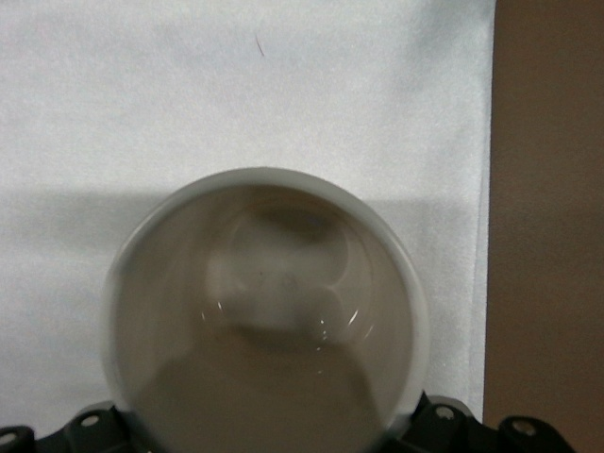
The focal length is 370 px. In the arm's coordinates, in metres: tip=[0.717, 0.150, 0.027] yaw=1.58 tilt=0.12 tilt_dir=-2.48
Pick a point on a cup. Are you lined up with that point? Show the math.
Cup: at (265, 329)
Where the gripper would land: (280, 359)
Gap right in the image ≈ -0.008 m
Gap up in the image ≈ 0.012 m
Image right, in the arm's axes = (cos(yaw), sin(yaw)) = (cos(1.58), sin(1.58)) = (-0.009, 1.000)
Image up, in the arm's axes = (-sin(yaw), cos(yaw)) = (-1.000, -0.009)
Move = gap right × image right + gap up × image up = -0.008 × (-0.009, 1.000) + 0.012 × (-1.000, -0.009) = (-0.012, -0.008) m
Target = tip + move = (0.717, 0.150) + (-0.012, -0.008) = (0.705, 0.142) m
Length of the move = √((-0.012)² + (-0.008)²) = 0.014 m
Lined up (within 0.02 m)? 0.014 < 0.02, so yes
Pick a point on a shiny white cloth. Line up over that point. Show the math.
Shiny white cloth: at (133, 99)
Where the gripper would land: (280, 359)
Gap right in the image ≈ -0.077 m
Gap up in the image ≈ 0.128 m
Image right, in the arm's axes = (cos(yaw), sin(yaw)) = (cos(1.58), sin(1.58)) = (-0.009, 1.000)
Image up, in the arm's axes = (-sin(yaw), cos(yaw)) = (-1.000, -0.009)
Move = gap right × image right + gap up × image up = -0.077 × (-0.009, 1.000) + 0.128 × (-1.000, -0.009) = (-0.127, -0.078) m
Target = tip + move = (0.717, 0.150) + (-0.127, -0.078) = (0.590, 0.072) m
Length of the move = √((-0.127)² + (-0.078)²) = 0.149 m
Lined up before moving (within 0.02 m)? 0.149 ≥ 0.02, so no
